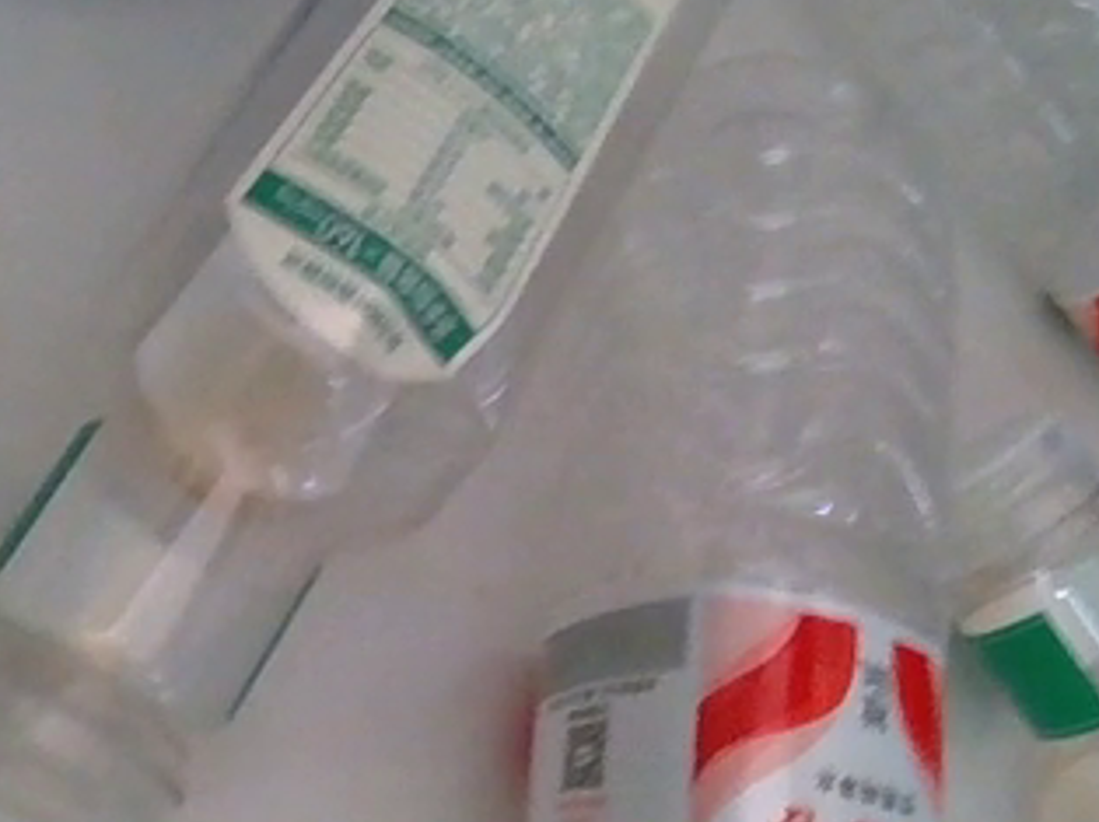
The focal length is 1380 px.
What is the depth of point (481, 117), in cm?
20.2
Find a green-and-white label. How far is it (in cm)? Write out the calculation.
Pixel: (397, 211)
Edges: (384, 4), (589, 162)
Apparent size = sqrt((589 - 384)**2 + (162 - 4)**2) = 259 px
Physical size ~ 3.8 cm
Depth = focal length * physical size / apparent size = 1380 * 3.8 / 259 = 20.2 cm
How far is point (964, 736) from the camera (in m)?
0.304
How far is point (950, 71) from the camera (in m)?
0.322
